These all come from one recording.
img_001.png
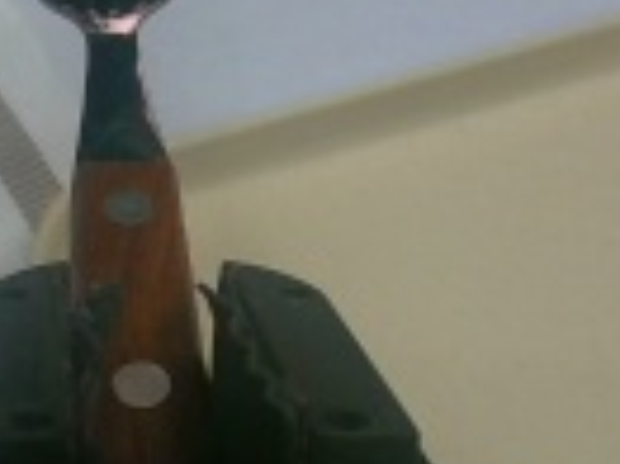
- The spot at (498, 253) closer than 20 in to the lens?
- Yep
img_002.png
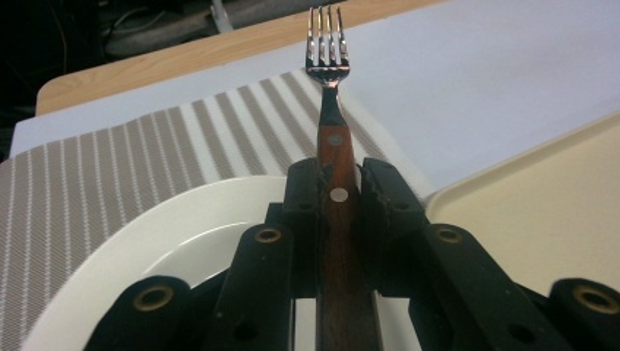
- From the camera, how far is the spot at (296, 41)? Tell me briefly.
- About 15.1 in.
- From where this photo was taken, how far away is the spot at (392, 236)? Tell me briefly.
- It's 3.0 in away.
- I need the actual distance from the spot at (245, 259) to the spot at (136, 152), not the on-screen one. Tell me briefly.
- Somewhere around 9.6 in.
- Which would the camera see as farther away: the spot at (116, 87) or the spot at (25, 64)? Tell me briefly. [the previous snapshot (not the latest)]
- The spot at (25, 64) lies farther out.
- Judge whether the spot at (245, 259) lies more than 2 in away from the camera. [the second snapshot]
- Yep
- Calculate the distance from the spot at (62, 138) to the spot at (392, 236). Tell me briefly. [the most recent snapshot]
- Best guess: 12.4 in.
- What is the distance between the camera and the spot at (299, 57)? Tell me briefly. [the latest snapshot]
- The spot at (299, 57) sits about 13.2 in away.
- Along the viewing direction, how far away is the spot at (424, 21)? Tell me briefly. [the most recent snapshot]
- Roughly 14.5 in.
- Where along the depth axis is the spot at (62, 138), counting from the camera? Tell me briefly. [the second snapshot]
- 10.9 in, roughly.
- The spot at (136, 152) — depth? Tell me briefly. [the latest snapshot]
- The depth is 10.4 in.
